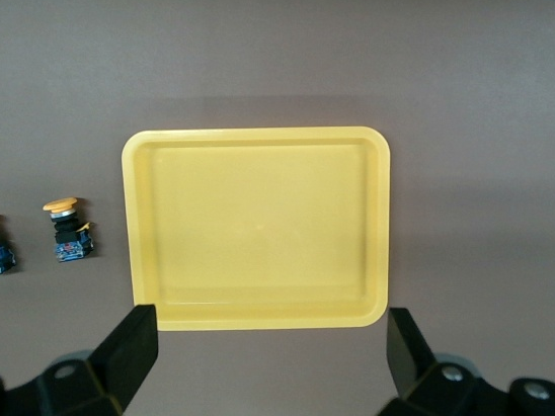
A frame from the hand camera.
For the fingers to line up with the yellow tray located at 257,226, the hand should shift 0.05 meters to the left.
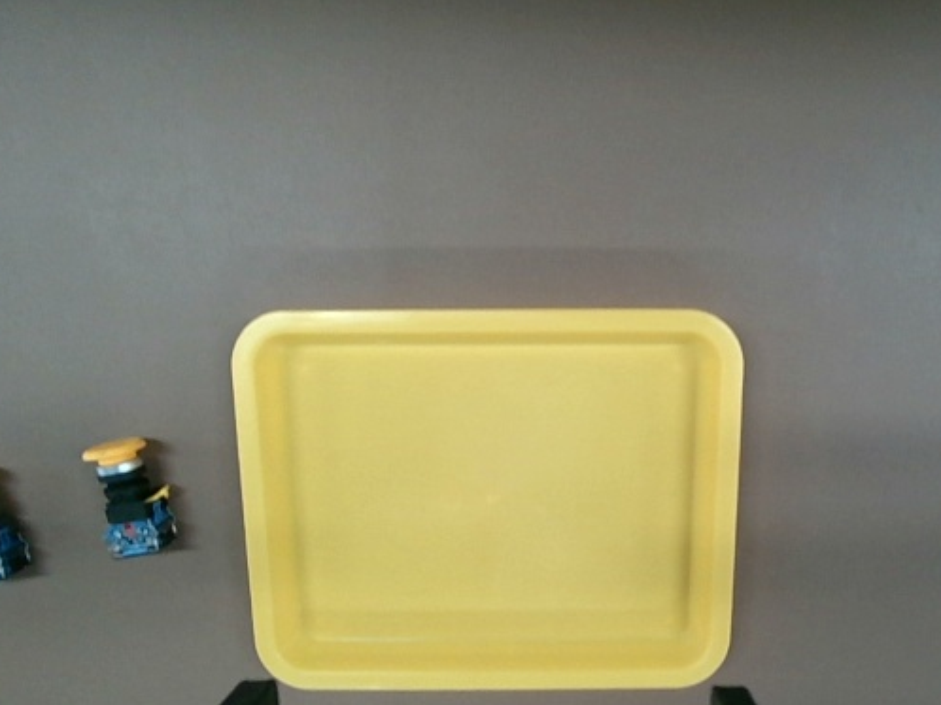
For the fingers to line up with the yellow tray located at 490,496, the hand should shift 0.03 meters to the left.
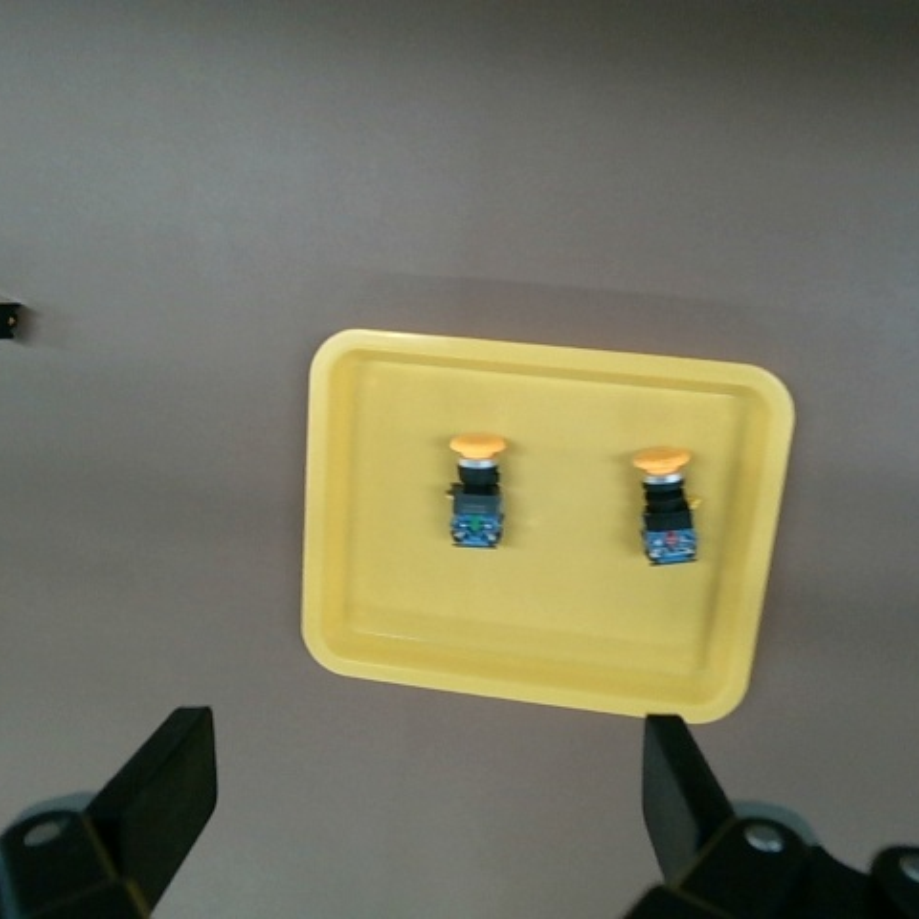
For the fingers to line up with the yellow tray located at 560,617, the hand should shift 0.07 meters to the right.
